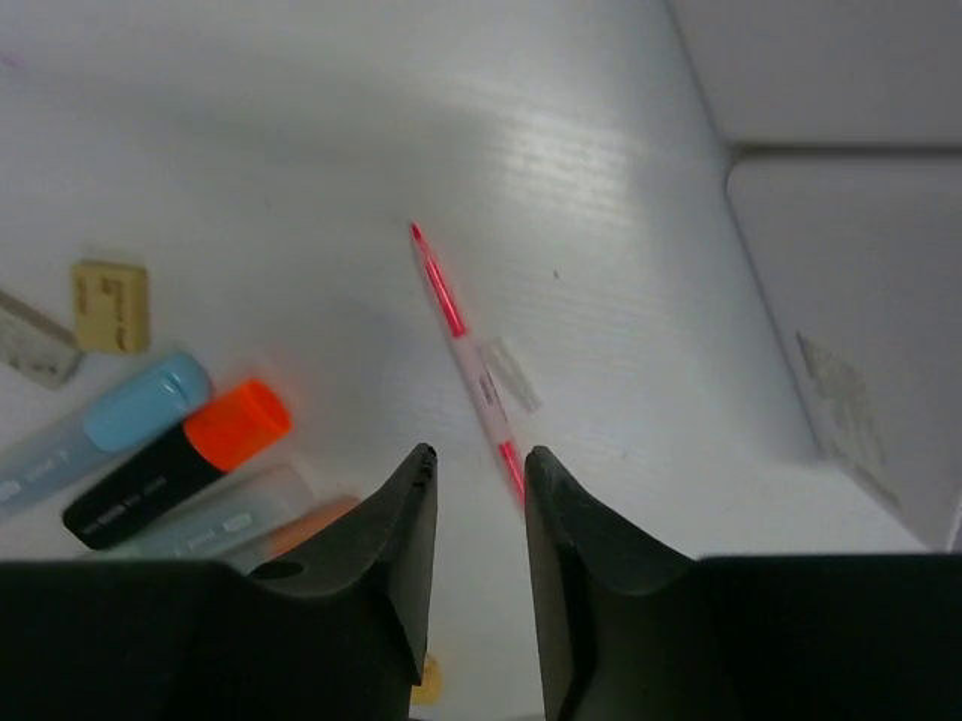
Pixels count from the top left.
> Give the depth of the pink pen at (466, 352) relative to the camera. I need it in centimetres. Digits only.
23.5
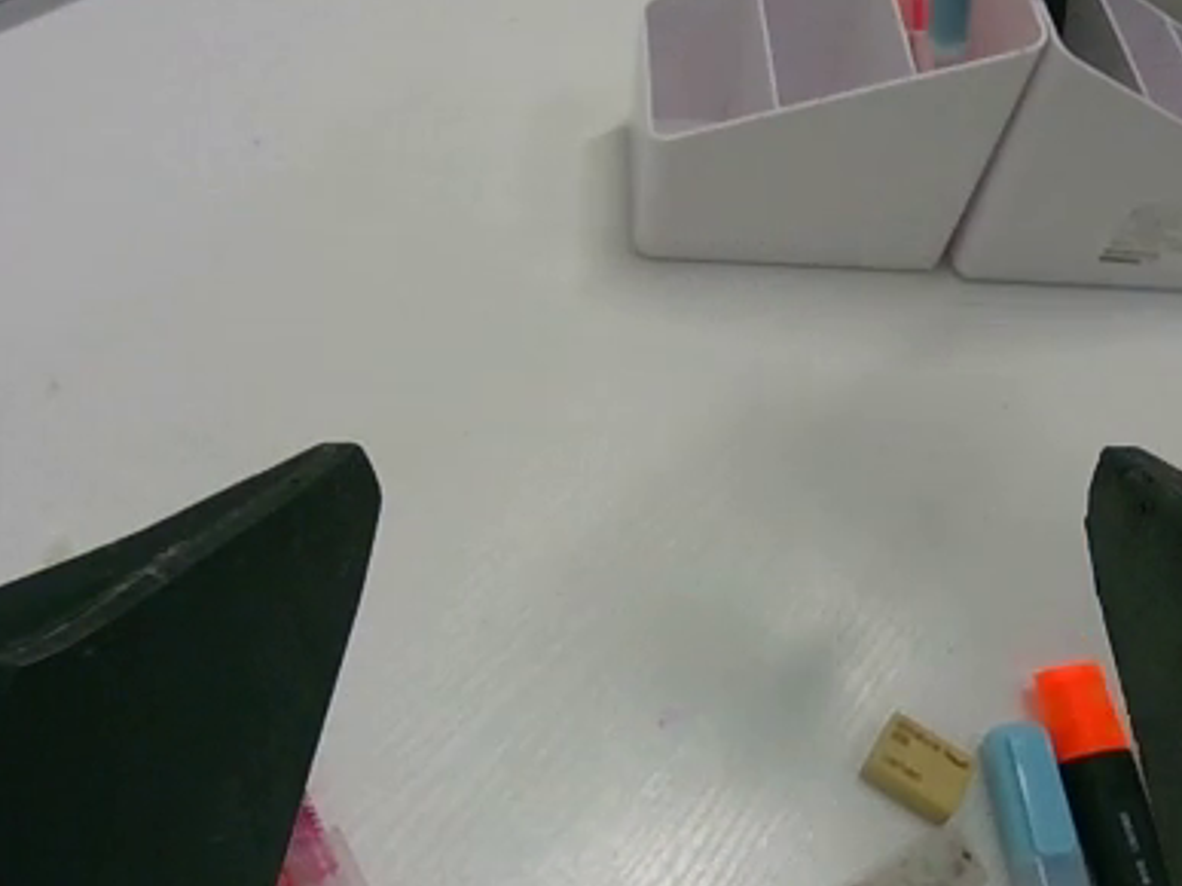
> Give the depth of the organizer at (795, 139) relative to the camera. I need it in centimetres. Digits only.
47.1
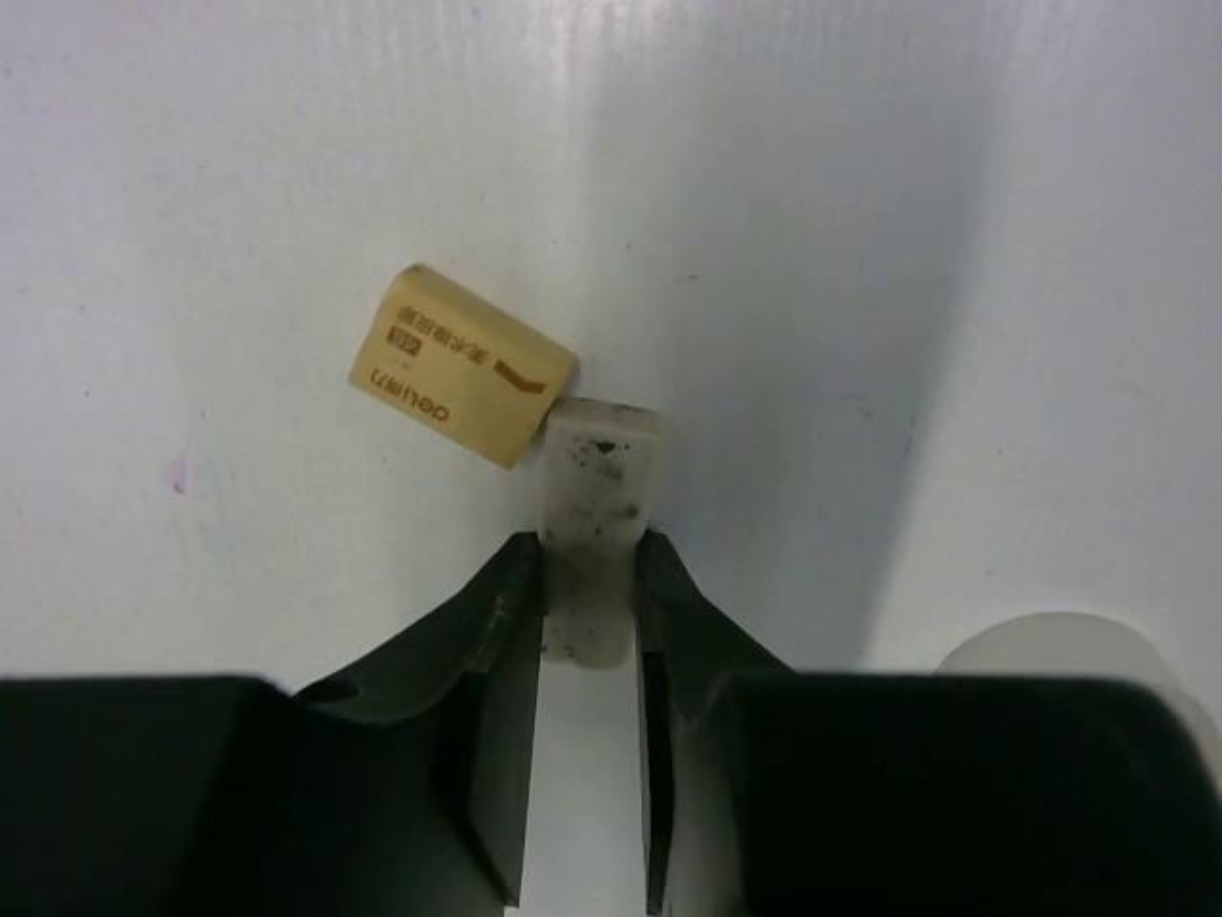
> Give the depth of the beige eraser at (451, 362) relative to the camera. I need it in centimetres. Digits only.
12.1
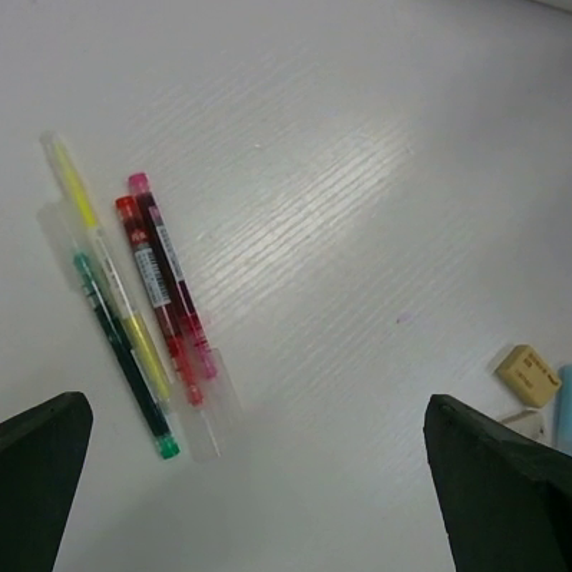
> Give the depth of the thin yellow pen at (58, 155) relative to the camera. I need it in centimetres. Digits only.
27.9
